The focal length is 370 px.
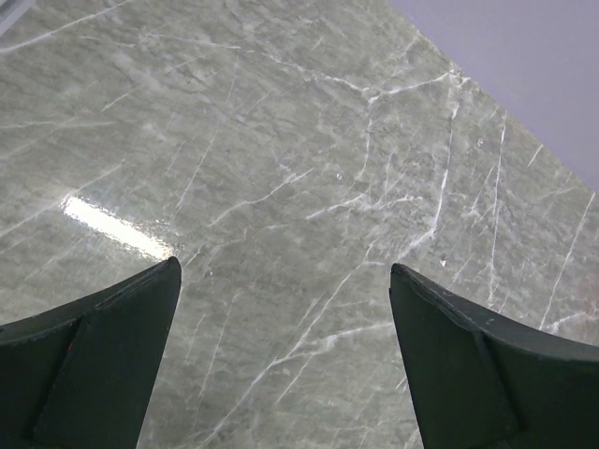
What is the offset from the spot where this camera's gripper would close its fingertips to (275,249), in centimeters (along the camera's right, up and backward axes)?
(-1.7, -0.5, -22.1)

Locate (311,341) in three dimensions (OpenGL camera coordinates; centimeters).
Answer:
(1.3, -11.6, -37.0)

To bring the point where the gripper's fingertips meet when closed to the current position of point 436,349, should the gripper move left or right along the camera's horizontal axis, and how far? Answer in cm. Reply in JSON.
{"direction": "right", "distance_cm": 4.4}

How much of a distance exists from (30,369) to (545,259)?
0.642 m

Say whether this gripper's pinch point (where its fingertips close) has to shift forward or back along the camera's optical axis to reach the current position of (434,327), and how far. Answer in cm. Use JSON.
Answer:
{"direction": "back", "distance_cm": 4.8}

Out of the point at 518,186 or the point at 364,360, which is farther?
the point at 518,186

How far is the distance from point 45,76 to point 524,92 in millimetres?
599

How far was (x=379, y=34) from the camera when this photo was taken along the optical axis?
48.0cm

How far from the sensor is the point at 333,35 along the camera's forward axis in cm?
44.6

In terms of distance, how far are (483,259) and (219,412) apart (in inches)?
15.04

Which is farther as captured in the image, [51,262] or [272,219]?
[272,219]

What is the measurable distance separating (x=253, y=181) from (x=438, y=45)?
0.365 metres

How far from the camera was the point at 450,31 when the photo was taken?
0.503 m

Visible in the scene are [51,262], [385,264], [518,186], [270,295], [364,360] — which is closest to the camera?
[51,262]

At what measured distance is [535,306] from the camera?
52.3 centimetres

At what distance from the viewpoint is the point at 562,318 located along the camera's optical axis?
0.543 meters

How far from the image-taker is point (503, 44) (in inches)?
19.27

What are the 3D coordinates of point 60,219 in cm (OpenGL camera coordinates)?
(-19.4, 0.6, -29.5)

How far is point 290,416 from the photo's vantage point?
1.143 feet

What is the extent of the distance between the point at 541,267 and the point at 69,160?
61.6 centimetres

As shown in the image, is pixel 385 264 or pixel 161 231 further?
pixel 385 264

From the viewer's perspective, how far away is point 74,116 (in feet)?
1.024

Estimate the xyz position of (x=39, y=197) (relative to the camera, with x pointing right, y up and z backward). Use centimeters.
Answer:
(-20.8, 2.3, -29.2)

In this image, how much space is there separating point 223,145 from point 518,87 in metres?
0.451

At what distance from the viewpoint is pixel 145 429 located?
296 mm

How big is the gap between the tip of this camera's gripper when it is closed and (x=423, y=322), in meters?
0.060

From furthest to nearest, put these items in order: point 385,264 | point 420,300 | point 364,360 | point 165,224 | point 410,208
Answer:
point 410,208 → point 385,264 → point 364,360 → point 165,224 → point 420,300
